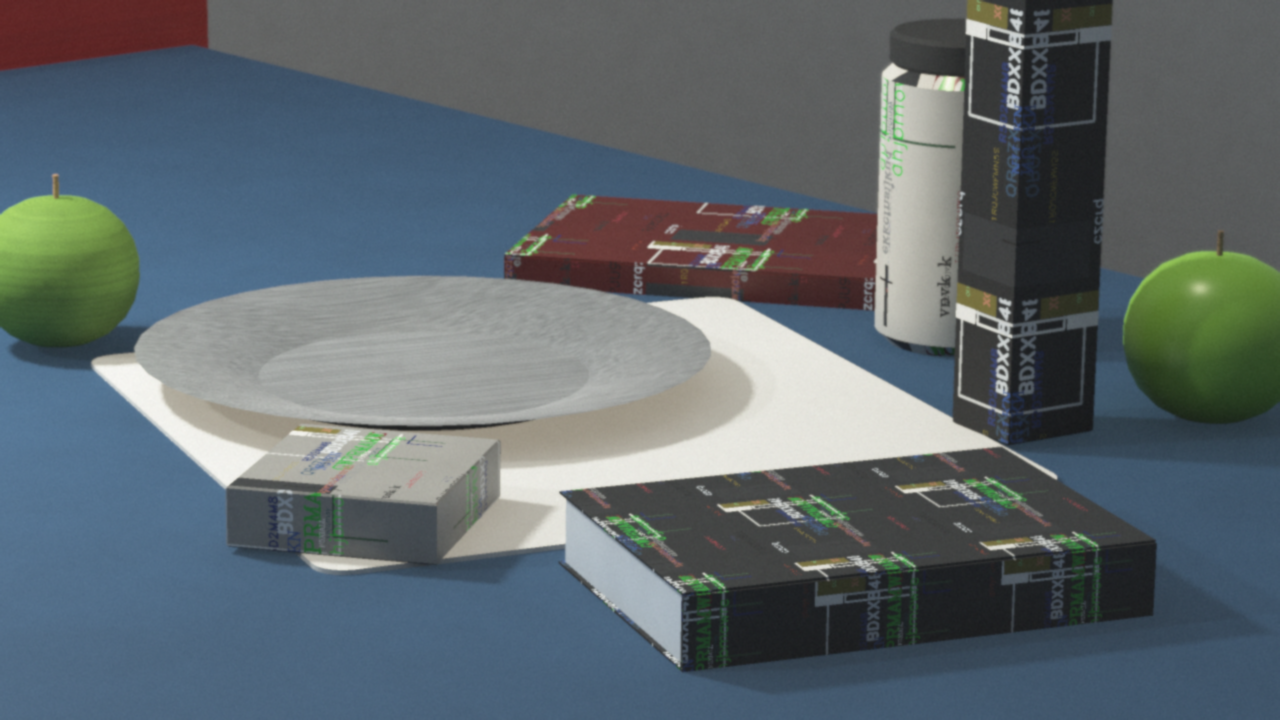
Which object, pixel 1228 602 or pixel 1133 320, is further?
pixel 1133 320

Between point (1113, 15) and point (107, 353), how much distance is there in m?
3.556

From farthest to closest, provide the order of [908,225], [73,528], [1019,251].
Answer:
[908,225], [1019,251], [73,528]

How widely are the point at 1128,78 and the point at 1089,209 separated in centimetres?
363.0

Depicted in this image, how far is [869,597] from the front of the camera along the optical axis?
1258 millimetres

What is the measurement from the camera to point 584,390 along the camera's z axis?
1.545 metres

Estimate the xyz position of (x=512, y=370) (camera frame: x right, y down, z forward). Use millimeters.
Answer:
(-54, 4, 1578)

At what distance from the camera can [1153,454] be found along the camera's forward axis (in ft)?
4.892

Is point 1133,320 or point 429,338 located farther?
point 429,338

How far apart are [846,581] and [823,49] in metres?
3.668

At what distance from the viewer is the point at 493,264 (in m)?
1.784

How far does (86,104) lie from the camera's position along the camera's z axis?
7.035 ft

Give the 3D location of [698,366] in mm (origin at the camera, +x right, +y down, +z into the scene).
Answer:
(24, 3, 1541)

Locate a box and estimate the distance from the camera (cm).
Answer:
[364,494], 134.1 cm

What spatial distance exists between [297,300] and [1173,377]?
39.5 cm

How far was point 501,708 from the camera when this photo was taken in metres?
1.205

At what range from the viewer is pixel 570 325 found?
5.347 ft

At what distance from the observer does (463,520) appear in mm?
1368
